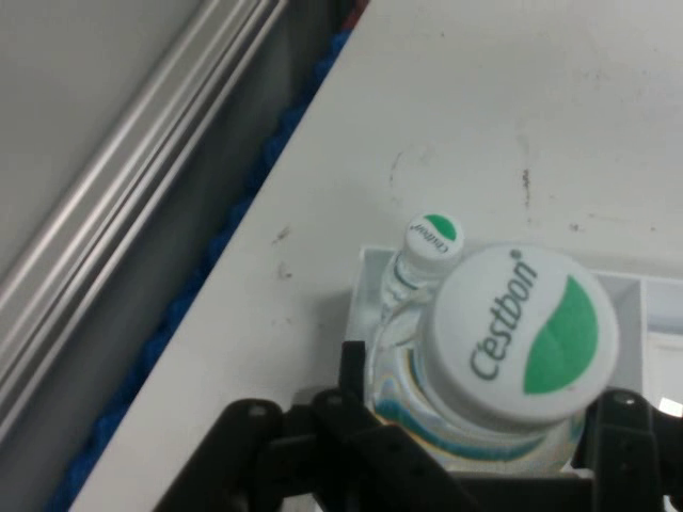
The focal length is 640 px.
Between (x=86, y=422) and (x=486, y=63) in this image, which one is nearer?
(x=486, y=63)

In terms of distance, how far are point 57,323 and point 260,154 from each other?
1.203 feet

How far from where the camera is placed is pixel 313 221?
22.53 inches

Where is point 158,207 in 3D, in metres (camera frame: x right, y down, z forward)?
(-0.200, -0.052, 0.707)

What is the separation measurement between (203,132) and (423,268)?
45.6 centimetres

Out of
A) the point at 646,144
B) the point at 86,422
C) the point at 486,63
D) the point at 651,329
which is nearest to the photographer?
the point at 651,329

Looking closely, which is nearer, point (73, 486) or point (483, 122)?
point (483, 122)

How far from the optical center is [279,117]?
0.904 meters

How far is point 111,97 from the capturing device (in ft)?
2.192

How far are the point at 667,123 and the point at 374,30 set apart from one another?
0.297 m

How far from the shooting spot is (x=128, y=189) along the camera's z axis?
661 mm

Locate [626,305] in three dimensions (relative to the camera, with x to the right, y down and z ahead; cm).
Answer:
(20.0, 3.5, 45.7)

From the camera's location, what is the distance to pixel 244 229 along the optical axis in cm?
57.4

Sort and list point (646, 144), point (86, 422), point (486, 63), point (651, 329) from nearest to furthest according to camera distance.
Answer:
1. point (651, 329)
2. point (646, 144)
3. point (486, 63)
4. point (86, 422)

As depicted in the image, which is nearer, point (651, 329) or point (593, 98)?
point (651, 329)

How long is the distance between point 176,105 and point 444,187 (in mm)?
308

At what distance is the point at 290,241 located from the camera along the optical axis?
1.852 feet

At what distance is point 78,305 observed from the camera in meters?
0.639

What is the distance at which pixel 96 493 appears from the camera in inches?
18.97

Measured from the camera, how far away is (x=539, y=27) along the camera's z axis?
2.152 feet

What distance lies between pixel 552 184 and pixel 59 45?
45.8cm

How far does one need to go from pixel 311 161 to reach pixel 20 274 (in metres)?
0.294

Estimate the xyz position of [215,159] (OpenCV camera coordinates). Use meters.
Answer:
(-0.156, -0.118, 0.793)
